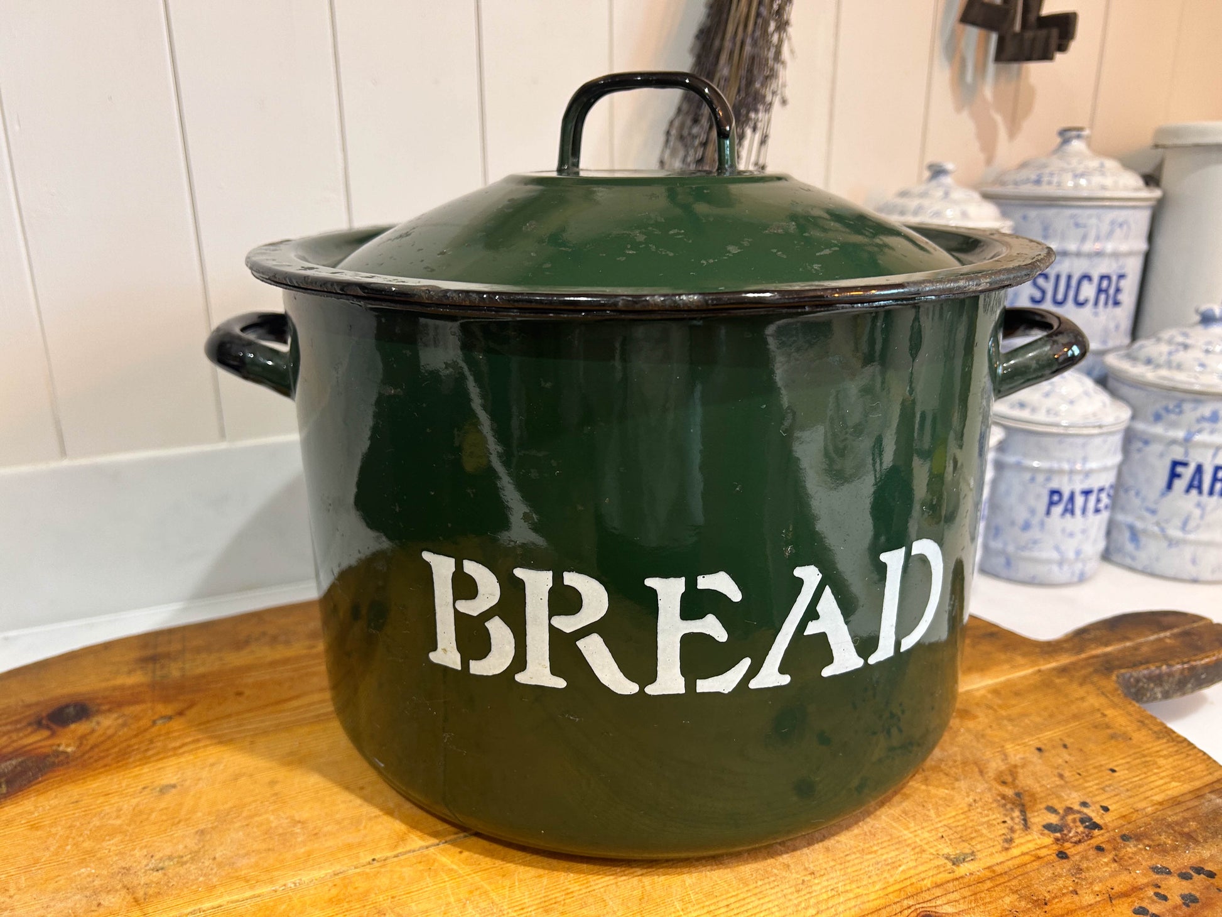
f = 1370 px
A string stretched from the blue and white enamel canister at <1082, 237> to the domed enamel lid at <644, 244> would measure 50.5 centimeters.
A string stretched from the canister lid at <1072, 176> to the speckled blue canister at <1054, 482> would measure 20.9 centimeters.
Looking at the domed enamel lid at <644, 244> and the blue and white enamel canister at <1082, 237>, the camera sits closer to the domed enamel lid.
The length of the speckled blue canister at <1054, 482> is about 14.2 centimeters.
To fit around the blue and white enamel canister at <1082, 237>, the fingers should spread 10.9 centimeters.
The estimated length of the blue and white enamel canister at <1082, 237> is 16.9 centimeters.
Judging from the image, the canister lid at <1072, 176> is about 12.2 centimeters long.
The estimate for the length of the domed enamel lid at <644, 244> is 32.1 centimeters.
